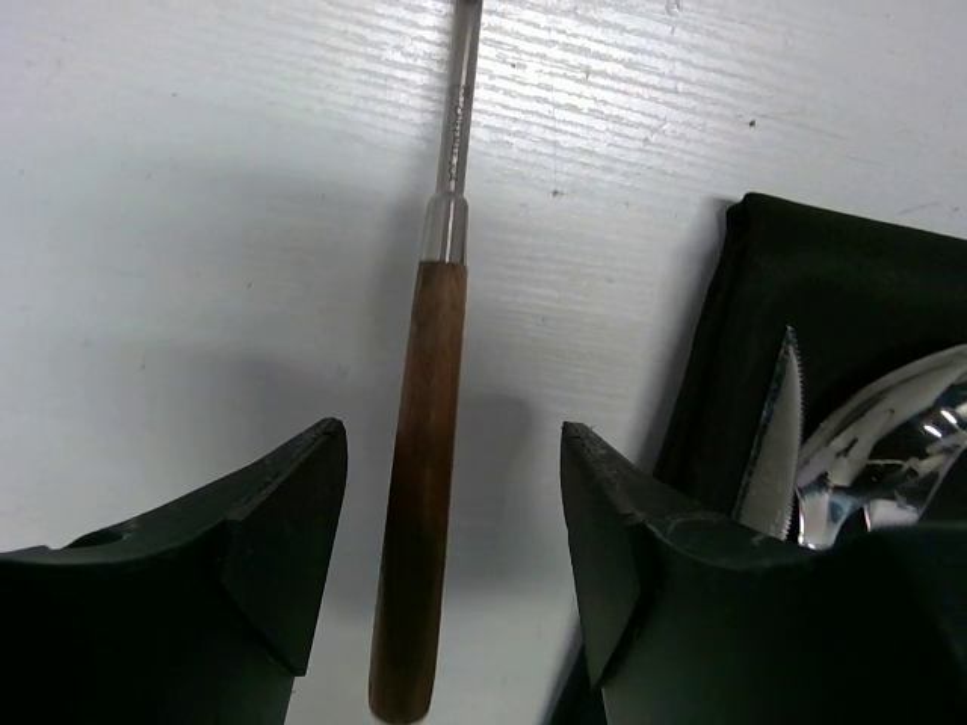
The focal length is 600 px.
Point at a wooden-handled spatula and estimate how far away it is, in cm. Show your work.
Location: (420, 453)
Endpoints: (405, 359), (460, 364)
Span in the image = √((460 − 405)² + (364 − 359)²) = 55 px
Real span ≈ 1.2 cm
Depth = focal length × real span ÷ span in the image = 600 × 1.2 ÷ 55 = 13.1 cm
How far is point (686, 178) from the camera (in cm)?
15.3
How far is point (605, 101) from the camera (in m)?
0.145
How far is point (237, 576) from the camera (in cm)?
8.4
